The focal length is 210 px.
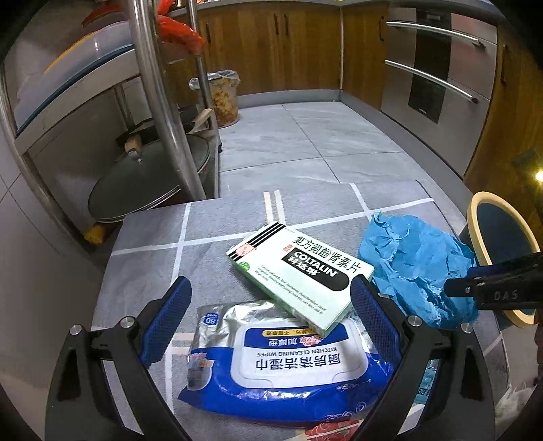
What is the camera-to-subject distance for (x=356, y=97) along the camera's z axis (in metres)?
1.051

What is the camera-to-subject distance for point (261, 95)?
117.8 centimetres

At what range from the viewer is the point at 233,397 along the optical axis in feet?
0.327

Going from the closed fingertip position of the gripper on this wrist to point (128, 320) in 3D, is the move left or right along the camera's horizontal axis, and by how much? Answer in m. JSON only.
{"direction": "left", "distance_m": 0.056}

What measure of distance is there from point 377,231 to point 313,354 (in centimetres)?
14.1

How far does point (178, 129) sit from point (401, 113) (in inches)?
37.62

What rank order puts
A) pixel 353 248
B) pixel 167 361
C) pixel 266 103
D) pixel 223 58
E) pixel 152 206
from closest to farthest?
pixel 167 361, pixel 353 248, pixel 152 206, pixel 223 58, pixel 266 103

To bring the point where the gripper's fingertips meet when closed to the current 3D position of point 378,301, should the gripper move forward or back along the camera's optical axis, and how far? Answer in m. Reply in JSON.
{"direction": "back", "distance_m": 0.051}

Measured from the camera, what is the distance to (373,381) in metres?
0.100

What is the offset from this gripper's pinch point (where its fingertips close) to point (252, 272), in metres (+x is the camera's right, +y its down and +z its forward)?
(-0.014, 0.010, 0.050)

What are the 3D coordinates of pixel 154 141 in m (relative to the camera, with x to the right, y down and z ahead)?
(-0.316, -0.223, 0.485)

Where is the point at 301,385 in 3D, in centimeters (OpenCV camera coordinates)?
(2.1, 10.6, 10.3)

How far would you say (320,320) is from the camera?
0.131 m

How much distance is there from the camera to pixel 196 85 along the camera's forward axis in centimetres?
83.6

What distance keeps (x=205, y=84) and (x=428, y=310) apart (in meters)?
0.852

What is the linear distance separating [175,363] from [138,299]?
0.089 metres

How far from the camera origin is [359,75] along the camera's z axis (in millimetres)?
922

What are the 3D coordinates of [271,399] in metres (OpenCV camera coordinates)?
(0.002, 0.114, 0.098)

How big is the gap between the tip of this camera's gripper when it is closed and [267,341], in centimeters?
5.4

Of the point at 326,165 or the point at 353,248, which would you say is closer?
the point at 353,248

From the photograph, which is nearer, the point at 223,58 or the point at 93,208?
the point at 93,208

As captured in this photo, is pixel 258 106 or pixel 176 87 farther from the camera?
pixel 258 106

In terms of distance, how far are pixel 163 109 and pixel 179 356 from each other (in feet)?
0.933

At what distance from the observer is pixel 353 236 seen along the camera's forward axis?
0.772ft

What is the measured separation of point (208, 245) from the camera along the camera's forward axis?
0.792 ft

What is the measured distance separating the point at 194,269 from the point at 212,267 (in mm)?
22

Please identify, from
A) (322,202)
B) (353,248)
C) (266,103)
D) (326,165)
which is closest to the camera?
(353,248)
